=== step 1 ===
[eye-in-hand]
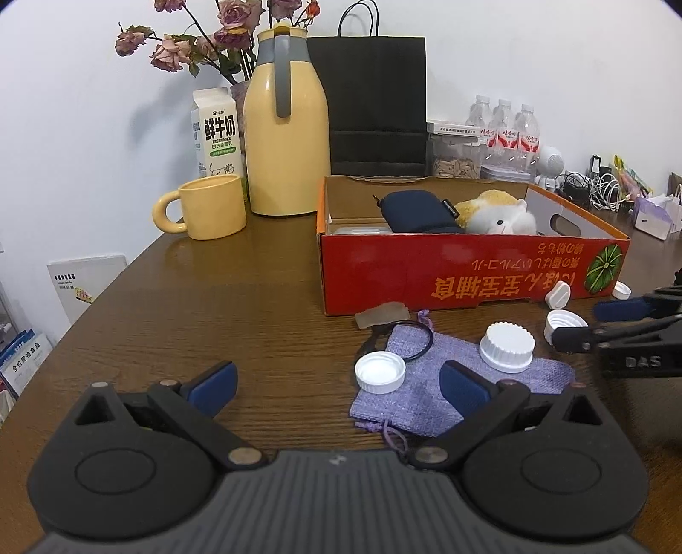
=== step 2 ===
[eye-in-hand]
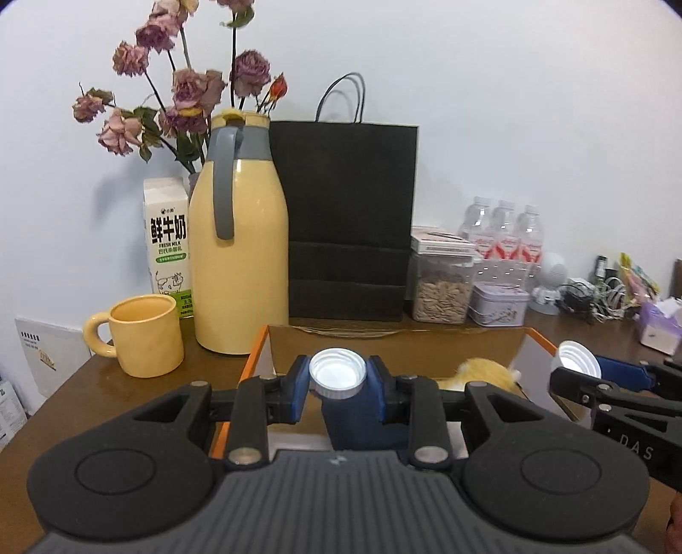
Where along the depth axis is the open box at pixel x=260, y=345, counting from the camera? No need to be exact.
11 inches
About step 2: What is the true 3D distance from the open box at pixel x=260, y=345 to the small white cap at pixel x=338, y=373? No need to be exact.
7 inches
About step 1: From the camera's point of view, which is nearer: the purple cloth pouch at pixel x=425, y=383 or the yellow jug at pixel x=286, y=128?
the purple cloth pouch
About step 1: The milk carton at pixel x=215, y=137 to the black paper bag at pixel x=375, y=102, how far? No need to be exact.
12 inches
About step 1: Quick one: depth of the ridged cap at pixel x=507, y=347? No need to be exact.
7 inches
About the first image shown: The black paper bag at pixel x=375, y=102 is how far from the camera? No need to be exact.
21 inches
